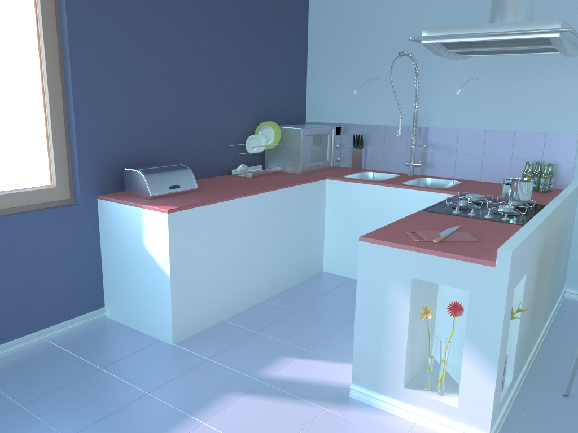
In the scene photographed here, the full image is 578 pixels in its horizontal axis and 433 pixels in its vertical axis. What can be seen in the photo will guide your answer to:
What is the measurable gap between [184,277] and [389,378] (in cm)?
120

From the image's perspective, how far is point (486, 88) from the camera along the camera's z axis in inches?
140

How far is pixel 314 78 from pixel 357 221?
145cm

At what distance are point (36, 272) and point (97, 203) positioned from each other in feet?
1.64

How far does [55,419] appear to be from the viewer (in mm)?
2072

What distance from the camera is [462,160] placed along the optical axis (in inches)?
147

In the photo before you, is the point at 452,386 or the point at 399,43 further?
the point at 399,43

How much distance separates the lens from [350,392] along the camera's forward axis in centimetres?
226

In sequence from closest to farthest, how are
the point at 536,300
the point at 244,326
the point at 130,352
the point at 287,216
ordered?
the point at 536,300 → the point at 130,352 → the point at 244,326 → the point at 287,216

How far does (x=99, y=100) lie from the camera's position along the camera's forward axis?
2801mm

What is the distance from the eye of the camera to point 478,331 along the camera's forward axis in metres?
1.88

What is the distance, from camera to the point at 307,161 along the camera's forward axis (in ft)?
12.9

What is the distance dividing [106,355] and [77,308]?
442 mm

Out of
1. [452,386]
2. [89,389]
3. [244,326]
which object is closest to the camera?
[452,386]

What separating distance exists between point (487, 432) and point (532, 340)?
0.80 meters

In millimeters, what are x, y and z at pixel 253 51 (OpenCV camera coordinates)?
(-267, -1253, 3787)

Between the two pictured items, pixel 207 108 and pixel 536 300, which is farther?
pixel 207 108

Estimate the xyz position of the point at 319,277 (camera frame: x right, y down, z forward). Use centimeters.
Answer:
(23, 46, 380)

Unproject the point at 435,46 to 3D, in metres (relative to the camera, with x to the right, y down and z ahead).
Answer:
(0.72, -0.83, 2.44)

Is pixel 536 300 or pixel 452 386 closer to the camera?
pixel 452 386

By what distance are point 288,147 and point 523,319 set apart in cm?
222

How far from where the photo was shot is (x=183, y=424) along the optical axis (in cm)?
205

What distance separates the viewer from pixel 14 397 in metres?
2.21
